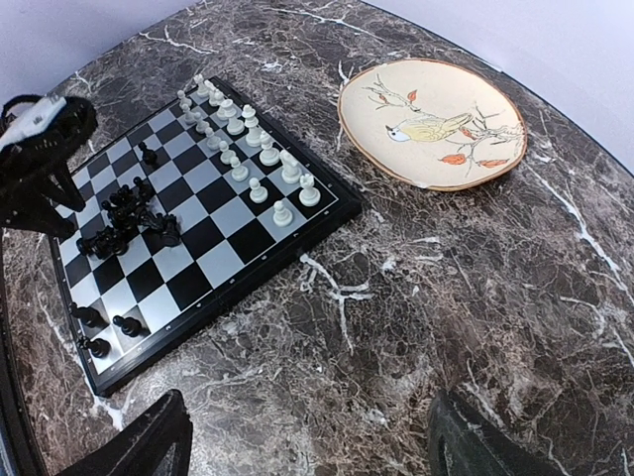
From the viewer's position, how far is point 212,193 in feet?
1.01

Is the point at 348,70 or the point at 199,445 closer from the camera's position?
the point at 199,445

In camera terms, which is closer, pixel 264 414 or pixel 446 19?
pixel 264 414

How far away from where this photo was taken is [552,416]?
192 millimetres

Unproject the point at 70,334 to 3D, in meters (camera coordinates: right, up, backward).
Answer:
(-0.234, -0.094, -0.270)

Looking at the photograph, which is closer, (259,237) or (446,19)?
(259,237)

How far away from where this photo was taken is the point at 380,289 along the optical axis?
0.26 meters

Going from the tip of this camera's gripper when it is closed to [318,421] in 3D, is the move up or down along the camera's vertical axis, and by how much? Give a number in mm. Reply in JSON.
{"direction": "down", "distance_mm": 79}

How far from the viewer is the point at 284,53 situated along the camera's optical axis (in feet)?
1.45

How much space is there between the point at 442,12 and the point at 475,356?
0.49 metres

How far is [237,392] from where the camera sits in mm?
236

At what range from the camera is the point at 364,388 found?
0.747 feet

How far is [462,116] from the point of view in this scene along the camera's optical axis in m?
0.33

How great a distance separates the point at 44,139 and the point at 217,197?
16.3 cm

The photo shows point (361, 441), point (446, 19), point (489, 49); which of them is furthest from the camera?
point (446, 19)

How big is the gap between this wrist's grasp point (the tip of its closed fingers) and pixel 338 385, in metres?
0.15

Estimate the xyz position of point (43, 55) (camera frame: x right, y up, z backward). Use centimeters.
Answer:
(-56.8, 39.4, -50.0)

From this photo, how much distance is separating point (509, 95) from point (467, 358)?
330 millimetres

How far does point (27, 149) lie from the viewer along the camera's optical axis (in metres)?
0.18

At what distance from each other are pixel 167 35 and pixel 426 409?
27.96 inches

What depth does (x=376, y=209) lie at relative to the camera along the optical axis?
298 mm

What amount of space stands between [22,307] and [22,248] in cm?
8.9

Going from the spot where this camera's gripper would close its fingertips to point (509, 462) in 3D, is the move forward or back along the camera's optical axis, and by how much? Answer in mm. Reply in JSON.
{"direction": "back", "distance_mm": 41}

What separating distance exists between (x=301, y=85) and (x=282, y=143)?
0.394ft

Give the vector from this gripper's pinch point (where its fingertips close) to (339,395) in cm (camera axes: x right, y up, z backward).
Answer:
(2.2, -6.1, -13.4)

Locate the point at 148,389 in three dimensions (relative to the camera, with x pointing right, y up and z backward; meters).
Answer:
(-0.132, -0.124, -0.241)

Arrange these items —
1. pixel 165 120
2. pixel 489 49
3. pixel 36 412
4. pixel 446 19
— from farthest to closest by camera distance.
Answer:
pixel 446 19, pixel 489 49, pixel 165 120, pixel 36 412
